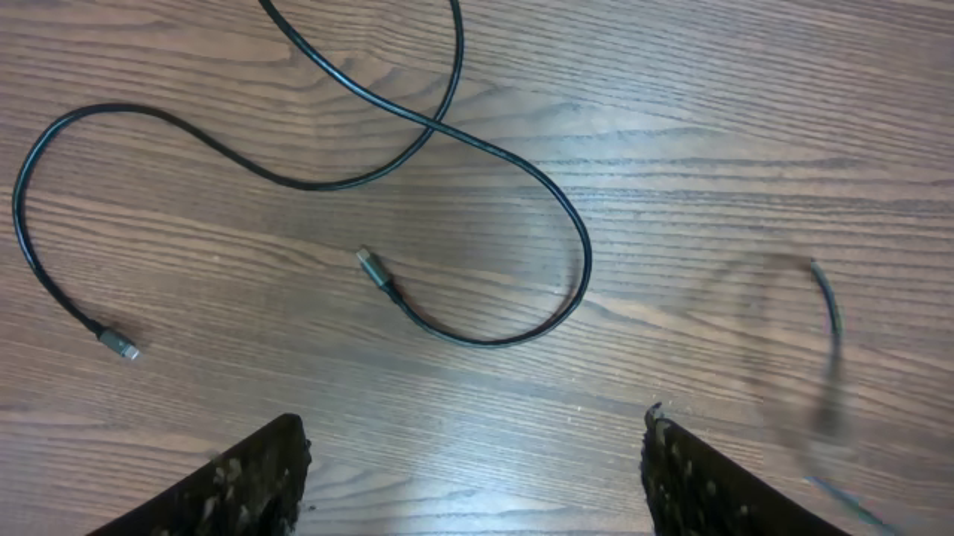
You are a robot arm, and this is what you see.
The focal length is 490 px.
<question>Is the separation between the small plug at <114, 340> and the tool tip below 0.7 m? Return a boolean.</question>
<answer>True</answer>
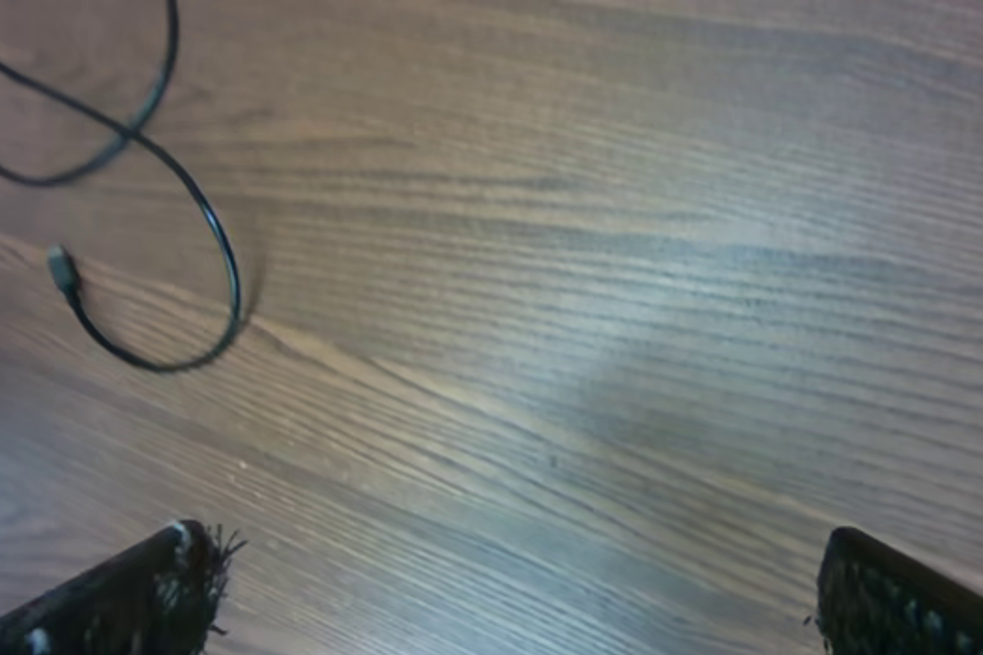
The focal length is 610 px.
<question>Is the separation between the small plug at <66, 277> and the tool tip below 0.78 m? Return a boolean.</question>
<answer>True</answer>
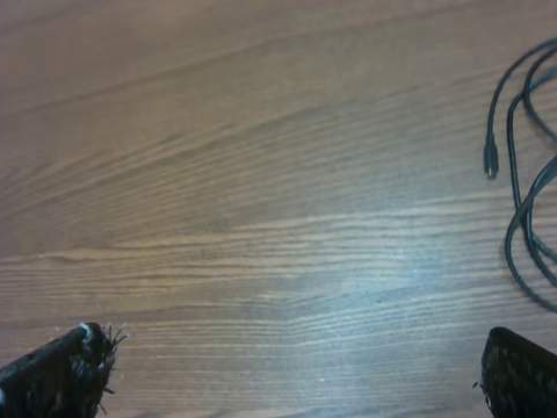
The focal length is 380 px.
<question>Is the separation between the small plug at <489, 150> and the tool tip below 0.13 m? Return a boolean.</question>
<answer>False</answer>
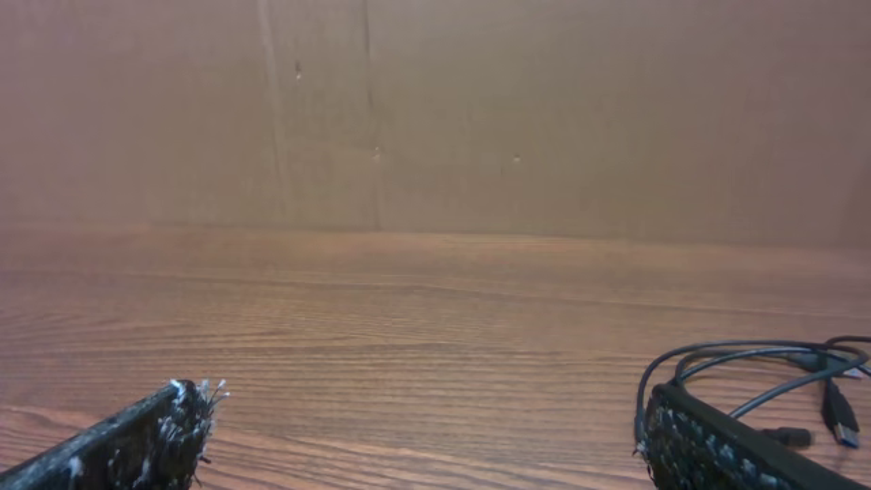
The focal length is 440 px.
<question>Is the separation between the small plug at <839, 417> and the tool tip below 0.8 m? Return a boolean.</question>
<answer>True</answer>
